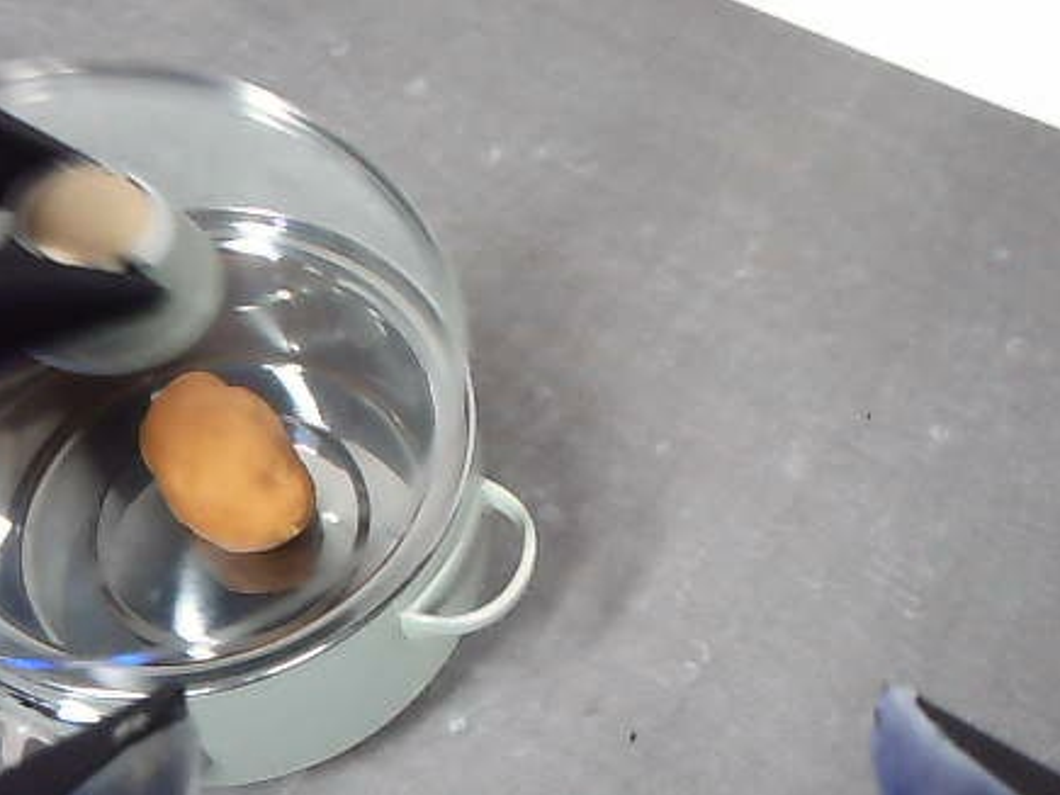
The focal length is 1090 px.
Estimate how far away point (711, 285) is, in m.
0.671
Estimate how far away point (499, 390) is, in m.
0.629
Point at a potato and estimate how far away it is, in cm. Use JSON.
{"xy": [227, 458], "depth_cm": 48.0}
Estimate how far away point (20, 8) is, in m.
0.768
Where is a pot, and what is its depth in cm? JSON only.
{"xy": [341, 725], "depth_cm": 46.7}
